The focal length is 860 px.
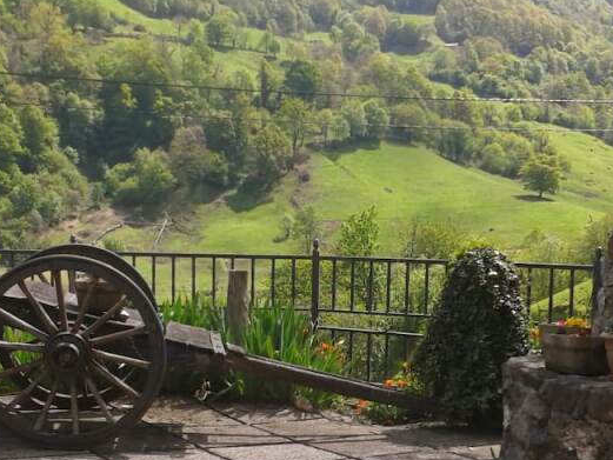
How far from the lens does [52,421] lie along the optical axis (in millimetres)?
4288

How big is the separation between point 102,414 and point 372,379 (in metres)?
3.43

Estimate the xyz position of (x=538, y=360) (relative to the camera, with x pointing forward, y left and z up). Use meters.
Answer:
(4.10, -1.10, -0.62)

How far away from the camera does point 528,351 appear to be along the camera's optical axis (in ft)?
16.2

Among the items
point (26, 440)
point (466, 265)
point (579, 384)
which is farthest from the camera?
point (466, 265)

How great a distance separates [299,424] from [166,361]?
3.48 ft

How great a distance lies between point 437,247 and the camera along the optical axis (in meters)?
51.1

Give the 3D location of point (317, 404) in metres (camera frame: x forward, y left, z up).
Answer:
(5.47, -0.07, -1.11)

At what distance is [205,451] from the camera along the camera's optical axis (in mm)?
4312

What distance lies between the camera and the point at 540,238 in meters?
70.0

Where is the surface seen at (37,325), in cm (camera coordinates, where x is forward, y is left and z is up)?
(449, 143, -50)

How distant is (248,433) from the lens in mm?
4727

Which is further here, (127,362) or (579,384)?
(127,362)

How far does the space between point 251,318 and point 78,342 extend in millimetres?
1796

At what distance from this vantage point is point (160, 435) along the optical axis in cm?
456

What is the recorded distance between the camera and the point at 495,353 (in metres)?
4.89

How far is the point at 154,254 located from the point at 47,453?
248cm

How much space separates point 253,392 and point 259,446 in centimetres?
101

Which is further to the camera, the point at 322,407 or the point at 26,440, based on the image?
the point at 322,407

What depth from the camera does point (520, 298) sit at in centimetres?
503

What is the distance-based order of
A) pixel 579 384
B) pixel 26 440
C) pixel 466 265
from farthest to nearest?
pixel 466 265
pixel 26 440
pixel 579 384

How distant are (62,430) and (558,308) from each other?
12.6 m

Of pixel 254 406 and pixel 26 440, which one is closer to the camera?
pixel 26 440
